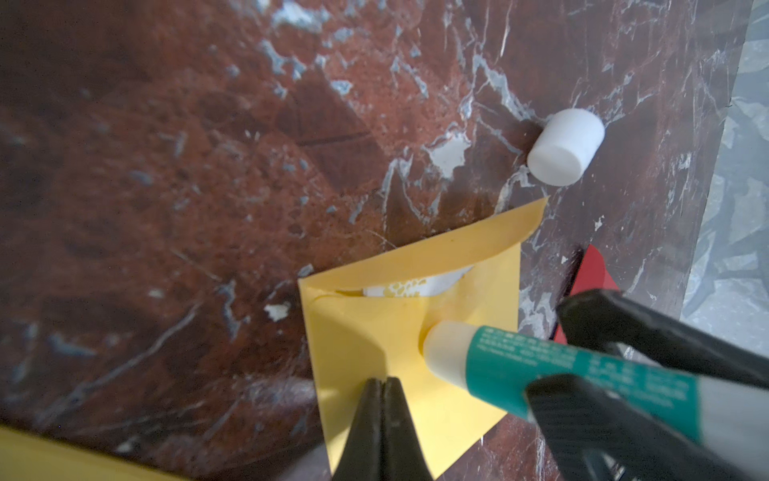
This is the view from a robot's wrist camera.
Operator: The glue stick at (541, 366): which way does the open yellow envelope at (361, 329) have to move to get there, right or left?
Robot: right
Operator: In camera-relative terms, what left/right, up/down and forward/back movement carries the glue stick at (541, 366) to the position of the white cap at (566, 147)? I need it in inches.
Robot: right by 1.3, up by 2.7, forward by 1.5
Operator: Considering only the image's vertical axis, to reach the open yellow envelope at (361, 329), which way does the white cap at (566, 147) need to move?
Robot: down
